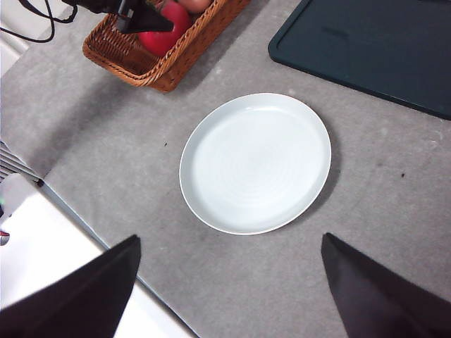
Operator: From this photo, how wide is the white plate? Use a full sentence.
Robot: The white plate has a width of 18.5 cm.
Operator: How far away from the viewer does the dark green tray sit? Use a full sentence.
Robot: By my estimate, the dark green tray is 38.9 cm from the camera.
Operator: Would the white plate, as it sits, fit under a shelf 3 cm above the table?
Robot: yes
